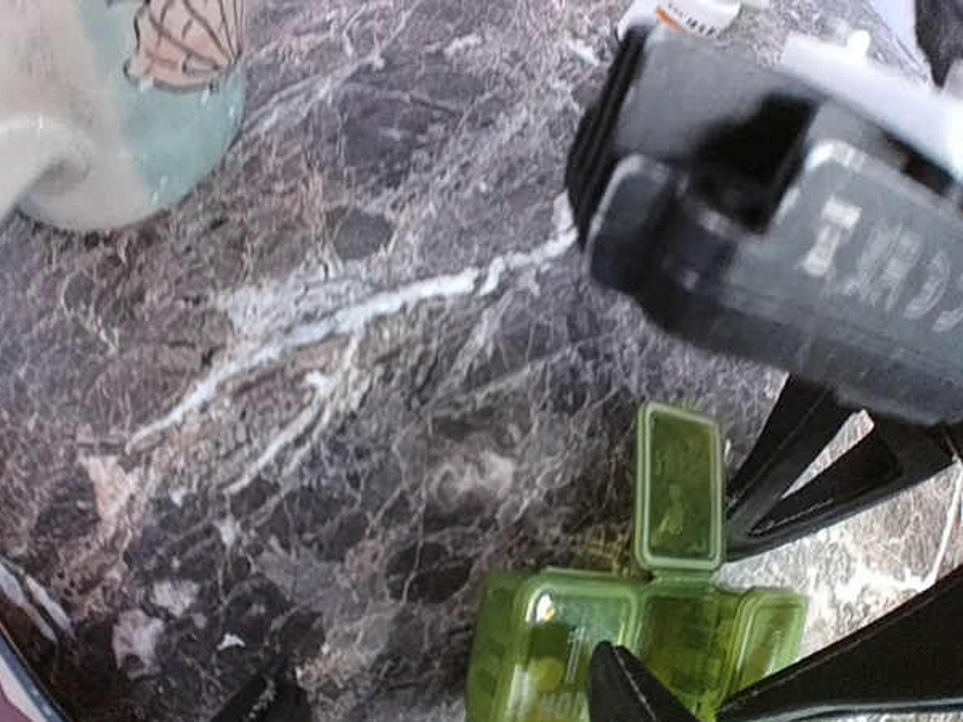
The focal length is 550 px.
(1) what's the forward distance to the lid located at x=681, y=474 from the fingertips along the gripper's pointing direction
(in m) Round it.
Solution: 0.04 m
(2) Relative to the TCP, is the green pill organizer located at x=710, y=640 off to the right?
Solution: Yep
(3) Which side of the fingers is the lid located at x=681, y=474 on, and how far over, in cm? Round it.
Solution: Right by 5 cm
